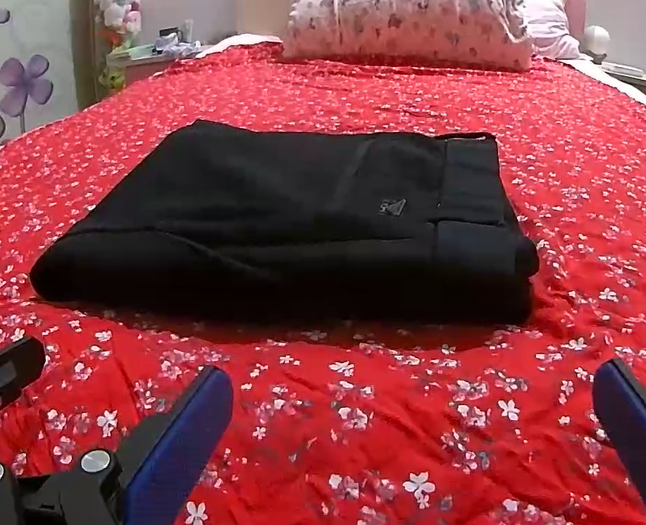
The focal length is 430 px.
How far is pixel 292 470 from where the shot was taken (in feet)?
0.471

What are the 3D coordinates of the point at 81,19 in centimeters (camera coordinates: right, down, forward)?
(-130.8, -117.2, 171.6)

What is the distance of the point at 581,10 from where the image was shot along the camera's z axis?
1338 mm

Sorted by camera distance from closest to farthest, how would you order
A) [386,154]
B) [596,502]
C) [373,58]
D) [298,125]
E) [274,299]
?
[596,502], [274,299], [386,154], [298,125], [373,58]

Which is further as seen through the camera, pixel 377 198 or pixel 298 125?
pixel 298 125

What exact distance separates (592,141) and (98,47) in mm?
2179

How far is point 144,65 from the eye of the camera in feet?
5.323

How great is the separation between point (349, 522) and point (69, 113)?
2.313 meters

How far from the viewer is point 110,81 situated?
179.7 centimetres

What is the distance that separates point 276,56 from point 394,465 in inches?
49.56

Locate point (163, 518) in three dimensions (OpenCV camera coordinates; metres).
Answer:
(-0.035, 0.052, 0.075)

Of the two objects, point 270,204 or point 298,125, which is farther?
point 298,125

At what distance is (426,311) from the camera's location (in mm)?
221

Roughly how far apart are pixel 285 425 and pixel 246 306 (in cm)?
8.1

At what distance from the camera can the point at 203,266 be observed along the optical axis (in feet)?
0.715

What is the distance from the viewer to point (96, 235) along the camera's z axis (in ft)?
0.824

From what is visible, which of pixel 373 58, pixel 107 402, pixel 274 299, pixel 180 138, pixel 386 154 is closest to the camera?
pixel 107 402

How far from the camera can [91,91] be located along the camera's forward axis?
194.9cm

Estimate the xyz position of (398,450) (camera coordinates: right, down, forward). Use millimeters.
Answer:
(25, 69, 147)

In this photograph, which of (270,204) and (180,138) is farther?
(180,138)

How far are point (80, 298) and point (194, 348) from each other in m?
0.105

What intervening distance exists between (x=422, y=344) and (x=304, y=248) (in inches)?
3.02

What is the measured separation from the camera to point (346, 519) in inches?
5.09
